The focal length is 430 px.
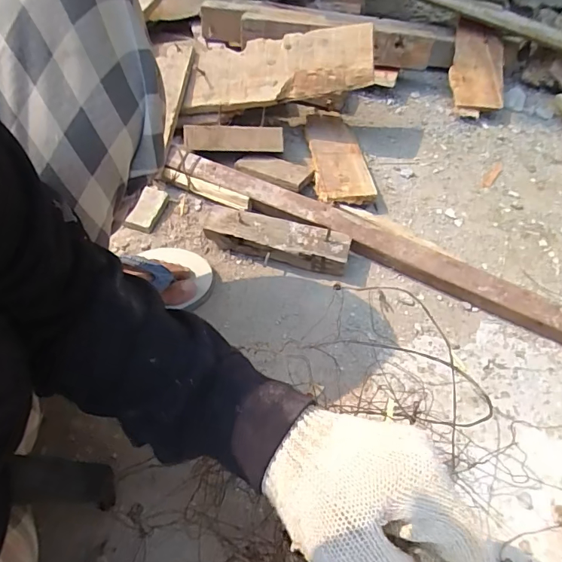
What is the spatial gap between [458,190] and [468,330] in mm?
235

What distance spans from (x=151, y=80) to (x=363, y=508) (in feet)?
0.996

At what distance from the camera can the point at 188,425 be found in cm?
24.4

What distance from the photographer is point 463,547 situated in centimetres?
20.1

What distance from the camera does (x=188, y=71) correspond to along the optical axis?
681 mm

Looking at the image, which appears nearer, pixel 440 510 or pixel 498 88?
pixel 440 510

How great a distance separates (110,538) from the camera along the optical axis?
1.447 feet

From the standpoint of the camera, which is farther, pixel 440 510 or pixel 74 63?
pixel 74 63

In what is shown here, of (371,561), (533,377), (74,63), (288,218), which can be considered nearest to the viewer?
(371,561)

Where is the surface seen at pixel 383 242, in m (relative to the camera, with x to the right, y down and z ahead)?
(0.135, -0.052, 0.571)

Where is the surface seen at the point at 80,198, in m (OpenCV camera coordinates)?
(-0.144, -0.060, 0.312)

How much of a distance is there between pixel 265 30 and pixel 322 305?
52.2cm

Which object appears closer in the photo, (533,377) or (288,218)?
(533,377)

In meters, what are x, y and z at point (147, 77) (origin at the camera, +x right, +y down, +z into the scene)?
(-0.097, -0.148, 0.311)

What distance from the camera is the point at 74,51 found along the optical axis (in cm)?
27.3

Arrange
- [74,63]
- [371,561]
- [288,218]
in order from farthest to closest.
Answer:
1. [288,218]
2. [74,63]
3. [371,561]

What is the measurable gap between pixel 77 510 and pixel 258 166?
500 mm

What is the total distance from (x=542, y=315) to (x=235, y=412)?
428mm

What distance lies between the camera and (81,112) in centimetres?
28.7

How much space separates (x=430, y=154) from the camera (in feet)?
2.296

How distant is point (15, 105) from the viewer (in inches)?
10.85

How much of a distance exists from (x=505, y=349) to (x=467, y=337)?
0.045 meters

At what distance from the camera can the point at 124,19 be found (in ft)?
0.946
